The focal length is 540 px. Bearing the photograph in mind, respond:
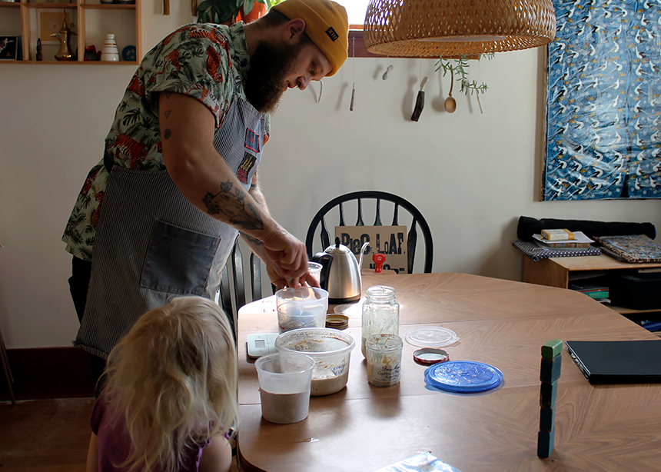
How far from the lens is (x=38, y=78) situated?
264 cm

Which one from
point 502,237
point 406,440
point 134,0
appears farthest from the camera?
point 502,237

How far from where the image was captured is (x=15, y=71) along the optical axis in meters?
2.62

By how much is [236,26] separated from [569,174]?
2.23m

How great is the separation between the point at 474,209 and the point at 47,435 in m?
2.40

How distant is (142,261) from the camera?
129 centimetres

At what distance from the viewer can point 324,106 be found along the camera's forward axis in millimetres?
2844

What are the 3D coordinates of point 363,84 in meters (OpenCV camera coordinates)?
(0.17, -0.80, 2.85)

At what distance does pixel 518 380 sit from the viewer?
1.13m

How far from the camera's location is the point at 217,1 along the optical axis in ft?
8.46

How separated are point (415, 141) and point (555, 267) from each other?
96 centimetres

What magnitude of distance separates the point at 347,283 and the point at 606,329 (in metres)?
0.75

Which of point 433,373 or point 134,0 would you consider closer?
point 433,373

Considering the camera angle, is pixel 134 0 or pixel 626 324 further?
pixel 134 0

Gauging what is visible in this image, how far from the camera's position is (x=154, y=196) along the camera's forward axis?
1278mm

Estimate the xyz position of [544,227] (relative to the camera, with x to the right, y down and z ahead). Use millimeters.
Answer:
(1169, -44, 2949)

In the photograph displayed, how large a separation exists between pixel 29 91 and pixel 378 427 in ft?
8.34

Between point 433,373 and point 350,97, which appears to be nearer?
point 433,373

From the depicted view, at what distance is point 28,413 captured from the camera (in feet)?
8.65

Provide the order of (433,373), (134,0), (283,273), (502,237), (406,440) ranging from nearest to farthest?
(406,440), (433,373), (283,273), (134,0), (502,237)

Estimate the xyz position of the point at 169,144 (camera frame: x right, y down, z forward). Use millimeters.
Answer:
(-339, -193, 1136)

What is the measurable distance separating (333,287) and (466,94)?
5.43 feet

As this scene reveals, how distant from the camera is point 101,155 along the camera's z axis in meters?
2.76
